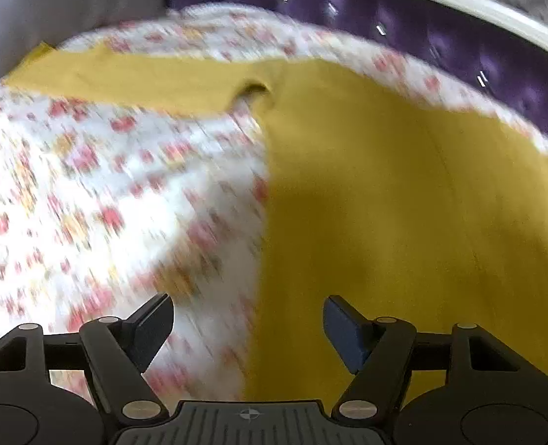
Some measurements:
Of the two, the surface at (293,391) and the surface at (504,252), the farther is the surface at (504,252).
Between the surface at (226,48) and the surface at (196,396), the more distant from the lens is the surface at (226,48).
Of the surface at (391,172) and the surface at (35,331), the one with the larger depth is the surface at (391,172).
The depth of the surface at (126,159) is 297 mm.
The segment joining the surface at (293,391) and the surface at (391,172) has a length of 227 mm.
